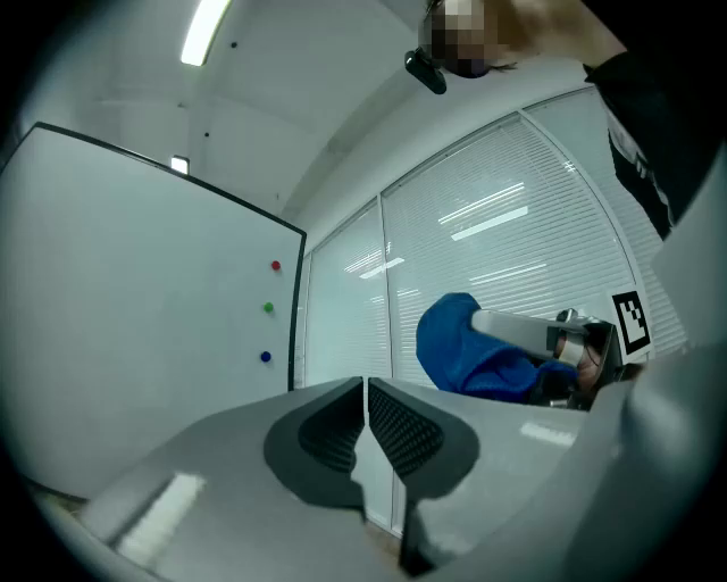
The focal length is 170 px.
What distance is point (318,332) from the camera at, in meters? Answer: Somewhere near 1.439 m.
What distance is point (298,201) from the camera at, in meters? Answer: Somewhere near 2.301 m.
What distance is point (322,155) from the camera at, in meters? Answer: Somewhere near 1.699 m.
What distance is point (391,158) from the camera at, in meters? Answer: Somewhere near 1.226 m.
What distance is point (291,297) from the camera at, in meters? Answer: Somewhere near 0.533 m.
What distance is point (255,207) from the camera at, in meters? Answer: Somewhere near 0.465 m.
